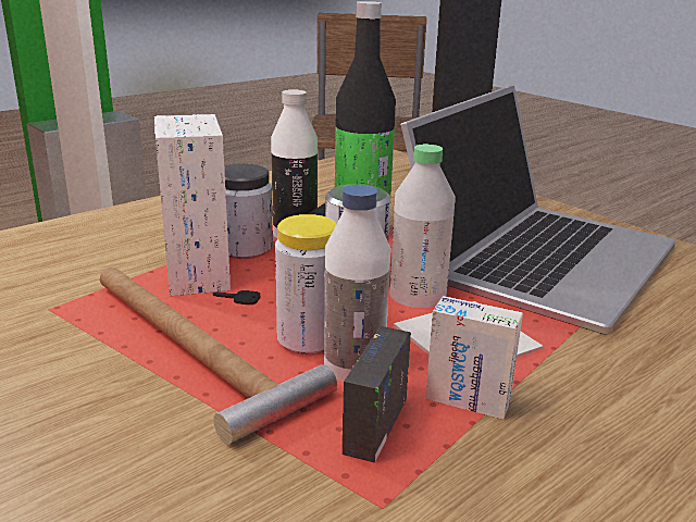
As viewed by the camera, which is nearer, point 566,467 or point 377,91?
point 566,467

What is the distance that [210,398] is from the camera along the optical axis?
0.633m

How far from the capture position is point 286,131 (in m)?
0.901

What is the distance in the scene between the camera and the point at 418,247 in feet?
2.511

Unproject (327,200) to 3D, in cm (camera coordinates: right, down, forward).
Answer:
(-2.2, -6.7, 79.4)

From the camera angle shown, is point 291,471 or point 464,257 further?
point 464,257

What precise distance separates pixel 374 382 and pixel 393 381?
3.9 cm

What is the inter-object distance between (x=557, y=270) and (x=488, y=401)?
0.999 feet

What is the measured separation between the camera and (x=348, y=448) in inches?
22.15

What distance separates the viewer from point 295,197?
0.930m

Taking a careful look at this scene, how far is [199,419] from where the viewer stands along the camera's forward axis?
60.7 centimetres

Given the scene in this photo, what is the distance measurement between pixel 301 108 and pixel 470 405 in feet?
1.496

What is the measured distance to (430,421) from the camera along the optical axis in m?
0.609

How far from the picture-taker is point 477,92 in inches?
105.70

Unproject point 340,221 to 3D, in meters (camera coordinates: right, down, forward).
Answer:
(-0.006, -0.034, 0.617)

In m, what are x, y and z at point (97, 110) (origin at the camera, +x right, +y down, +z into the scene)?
(-0.687, -0.413, 1.977)

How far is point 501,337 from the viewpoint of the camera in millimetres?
584

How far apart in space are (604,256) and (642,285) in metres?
0.082

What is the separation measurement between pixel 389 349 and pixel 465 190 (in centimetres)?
37.5

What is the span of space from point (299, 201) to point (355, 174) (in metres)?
0.082
